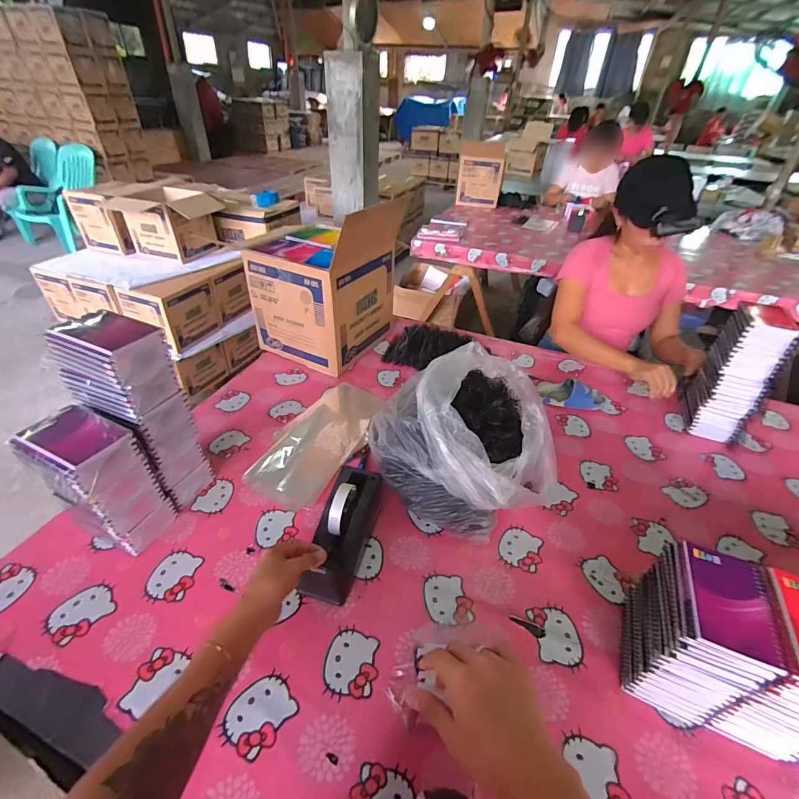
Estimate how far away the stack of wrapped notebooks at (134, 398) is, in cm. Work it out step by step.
Edge pixels: (90, 314), (187, 506)
True size ≈ 37.0 cm
Size in pixels = √((187 - 90)² + (506 - 314)²) = 215 px
Focal length ≈ 400 px
Distance = focal length × true size / size in pixels = 400 × 37.0 / 215 = 68.8 cm
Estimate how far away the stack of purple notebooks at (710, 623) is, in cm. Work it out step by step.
Edge pixels: (689, 542), (689, 728)
True size ≈ 24.3 cm
Size in pixels = 728 - 542 = 186 px
Distance = focal length × true size / size in pixels = 400 × 24.3 / 186 = 52.3 cm
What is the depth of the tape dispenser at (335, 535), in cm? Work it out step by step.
Edge pixels: (366, 469), (317, 600)
True size ≈ 23.5 cm
Size in pixels = √((366 - 317)² + (600 - 469)²) = 140 px
Distance = focal length × true size / size in pixels = 400 × 23.5 / 140 = 67.1 cm
